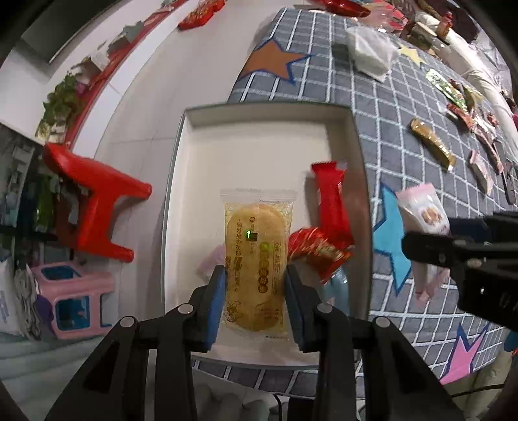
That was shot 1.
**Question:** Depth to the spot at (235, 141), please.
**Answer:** 23.5 centimeters

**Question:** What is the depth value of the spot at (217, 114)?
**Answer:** 22.1 centimeters

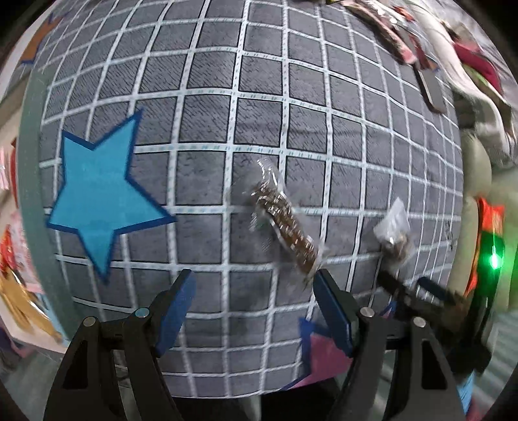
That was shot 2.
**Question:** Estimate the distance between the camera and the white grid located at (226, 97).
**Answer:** 14.0 centimeters

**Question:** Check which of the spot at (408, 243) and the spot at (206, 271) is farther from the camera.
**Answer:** the spot at (408, 243)

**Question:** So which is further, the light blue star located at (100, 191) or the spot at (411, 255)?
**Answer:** the spot at (411, 255)

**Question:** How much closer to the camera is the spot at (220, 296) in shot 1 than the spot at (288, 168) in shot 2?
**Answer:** 6.3 centimeters

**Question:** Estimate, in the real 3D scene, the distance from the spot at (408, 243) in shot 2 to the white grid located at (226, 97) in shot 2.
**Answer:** 26.7 centimeters

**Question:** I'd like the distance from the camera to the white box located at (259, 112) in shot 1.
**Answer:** 21.9 centimeters

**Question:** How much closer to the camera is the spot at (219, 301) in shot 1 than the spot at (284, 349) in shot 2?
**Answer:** 9.8 centimeters

